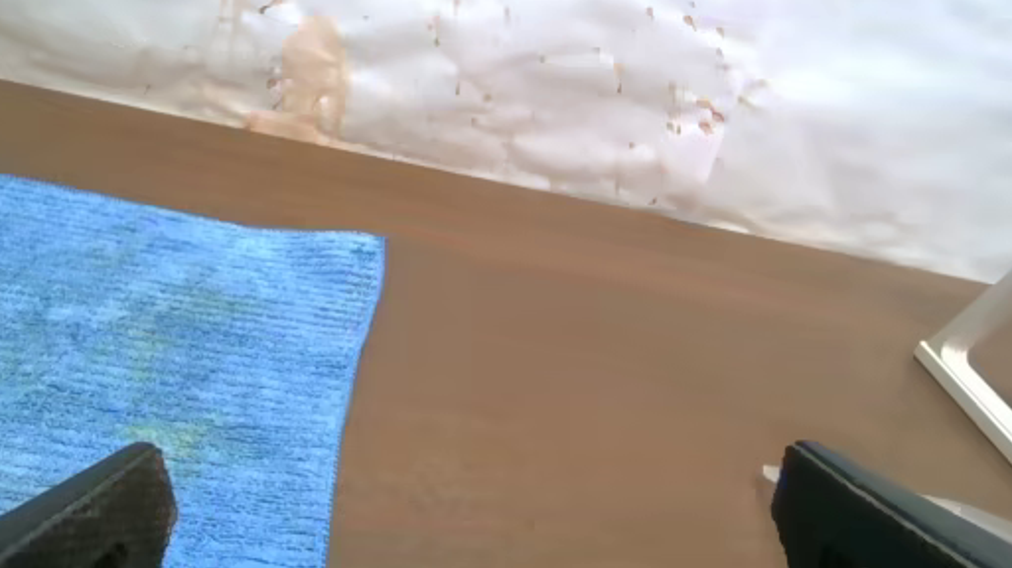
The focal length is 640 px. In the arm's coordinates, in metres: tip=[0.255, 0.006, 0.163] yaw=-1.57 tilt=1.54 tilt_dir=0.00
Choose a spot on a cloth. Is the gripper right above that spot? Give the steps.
Cloth: pixel (73, 322)
Going straight down, the gripper lands: below the image
Gap right in the image ≈ -0.185 m
Gap up in the image ≈ 0.195 m
Image right, in the arm's axes = (cos(yaw), sin(yaw)) = (cos(-1.57), sin(-1.57)) = (0.001, -1.000)
Image up, in the arm's axes = (-sin(yaw), cos(yaw)) = (1.000, 0.001)
Move = gap right × image right + gap up × image up = -0.185 × (0.001, -1.000) + 0.195 × (1.000, 0.001) = (0.195, 0.185) m
Target = tip + move = (0.255, 0.006) + (0.195, 0.185) = (0.450, 0.191) m
Length of the move = √(0.195² + 0.185²) = 0.269 m
Lined up (within 0.02 m)? 0.269 ≥ 0.02, so no
